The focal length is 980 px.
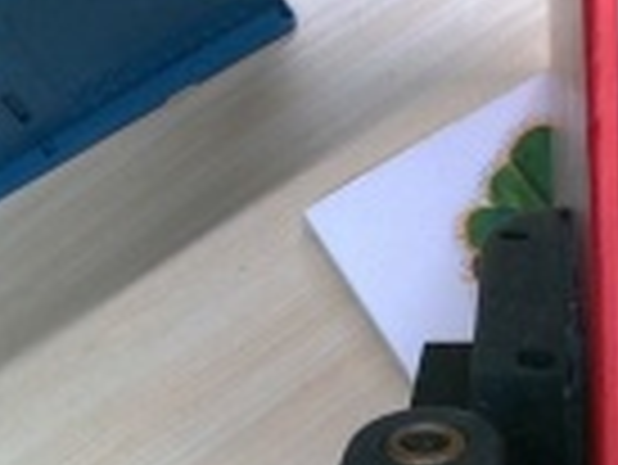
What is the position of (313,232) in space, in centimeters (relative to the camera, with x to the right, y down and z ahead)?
(0.2, 0.0, 30.8)

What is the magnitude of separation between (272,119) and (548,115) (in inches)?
3.47

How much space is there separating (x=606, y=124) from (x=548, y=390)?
0.023 meters

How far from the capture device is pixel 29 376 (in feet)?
1.005

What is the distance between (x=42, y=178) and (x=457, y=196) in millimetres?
124

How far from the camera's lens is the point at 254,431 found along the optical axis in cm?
30.3

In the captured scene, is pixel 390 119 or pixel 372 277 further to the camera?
pixel 390 119

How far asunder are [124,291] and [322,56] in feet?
0.315

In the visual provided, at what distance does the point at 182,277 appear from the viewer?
312 mm

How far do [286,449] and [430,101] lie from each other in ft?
0.393

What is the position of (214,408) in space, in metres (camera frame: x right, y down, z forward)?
(-0.026, 0.052, 0.304)

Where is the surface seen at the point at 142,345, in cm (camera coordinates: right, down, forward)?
(-4.7, 3.4, 30.8)

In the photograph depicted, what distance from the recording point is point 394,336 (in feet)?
0.979

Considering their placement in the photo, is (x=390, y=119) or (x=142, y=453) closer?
(x=142, y=453)

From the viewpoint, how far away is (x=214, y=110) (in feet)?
1.062

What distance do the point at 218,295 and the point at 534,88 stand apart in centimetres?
12.0

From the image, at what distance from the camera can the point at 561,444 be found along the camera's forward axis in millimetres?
81

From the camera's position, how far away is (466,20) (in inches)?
13.03

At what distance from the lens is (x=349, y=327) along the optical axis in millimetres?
309

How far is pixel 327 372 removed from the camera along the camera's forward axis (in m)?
0.307
